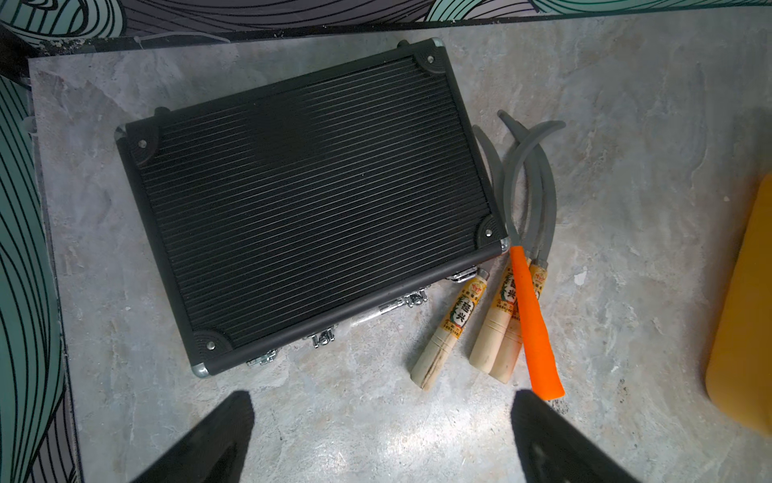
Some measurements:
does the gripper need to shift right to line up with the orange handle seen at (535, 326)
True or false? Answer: True.
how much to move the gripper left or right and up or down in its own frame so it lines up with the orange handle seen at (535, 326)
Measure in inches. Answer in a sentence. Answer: The gripper should go 6.3 in right and 4.2 in down.
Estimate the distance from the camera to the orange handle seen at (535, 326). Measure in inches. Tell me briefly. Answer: Around 11.0 in.
